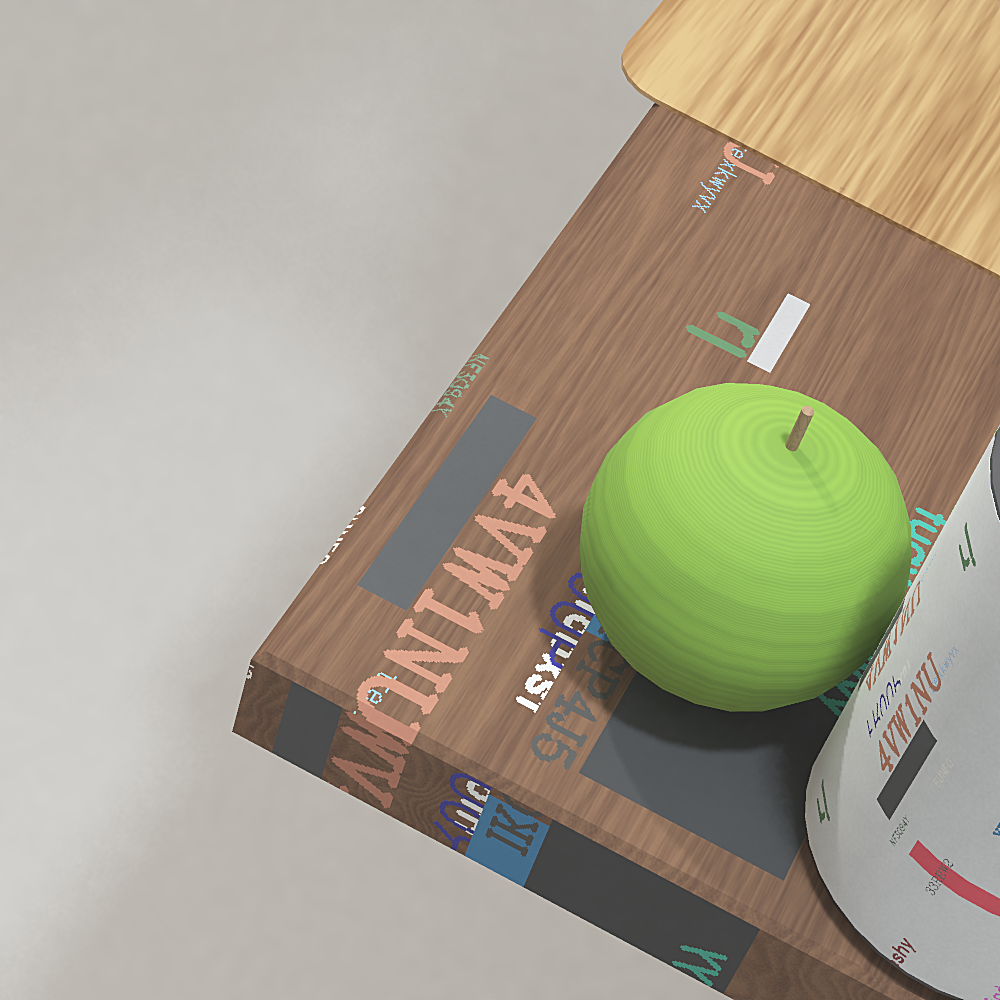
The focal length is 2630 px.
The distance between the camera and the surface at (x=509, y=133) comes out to 172.1 centimeters.
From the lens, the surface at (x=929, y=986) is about 49.6 centimeters away.
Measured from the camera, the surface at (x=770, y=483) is 49.5 centimeters away.
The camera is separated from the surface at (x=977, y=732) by 45.3 centimeters.
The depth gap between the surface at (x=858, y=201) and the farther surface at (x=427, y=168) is 103.2 centimeters.
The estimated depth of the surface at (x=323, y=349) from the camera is 155.4 centimeters.
